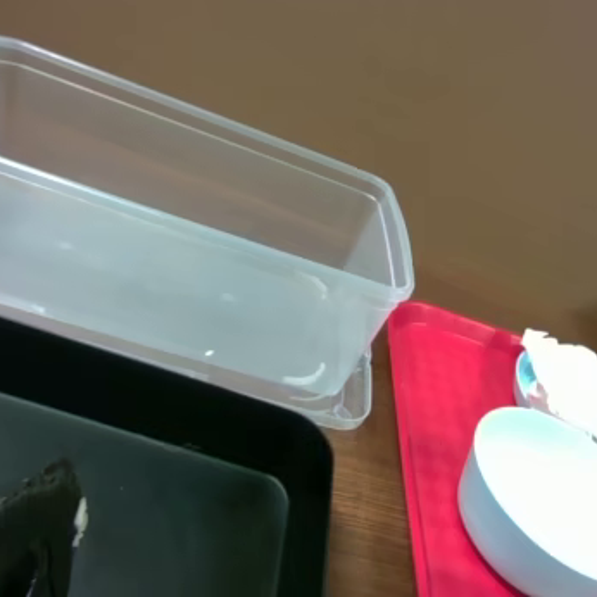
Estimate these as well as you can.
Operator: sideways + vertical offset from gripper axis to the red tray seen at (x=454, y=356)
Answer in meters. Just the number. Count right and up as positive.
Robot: (0.082, -0.191)
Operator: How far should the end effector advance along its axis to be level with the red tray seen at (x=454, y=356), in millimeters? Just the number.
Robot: 335
